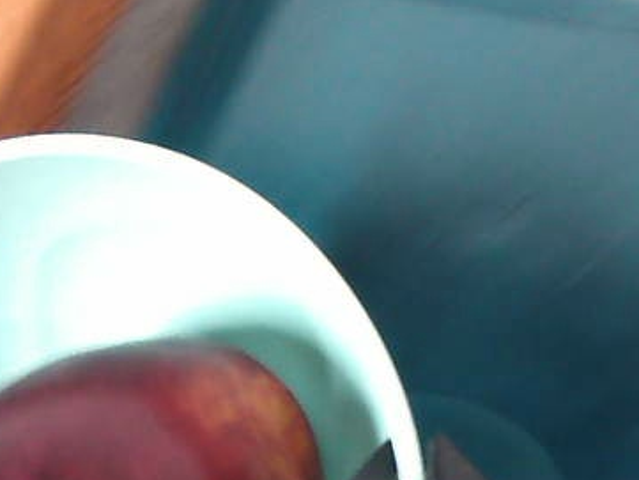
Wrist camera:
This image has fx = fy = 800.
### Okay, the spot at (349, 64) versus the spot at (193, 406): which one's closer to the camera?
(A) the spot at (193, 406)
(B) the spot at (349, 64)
A

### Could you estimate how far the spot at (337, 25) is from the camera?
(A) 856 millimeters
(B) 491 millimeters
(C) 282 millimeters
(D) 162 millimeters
C

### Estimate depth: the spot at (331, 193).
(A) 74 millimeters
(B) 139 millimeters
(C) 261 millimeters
C

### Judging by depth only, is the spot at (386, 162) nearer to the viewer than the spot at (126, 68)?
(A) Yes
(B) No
A

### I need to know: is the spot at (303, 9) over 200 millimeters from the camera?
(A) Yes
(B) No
A

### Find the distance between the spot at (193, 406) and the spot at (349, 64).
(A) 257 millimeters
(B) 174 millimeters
B

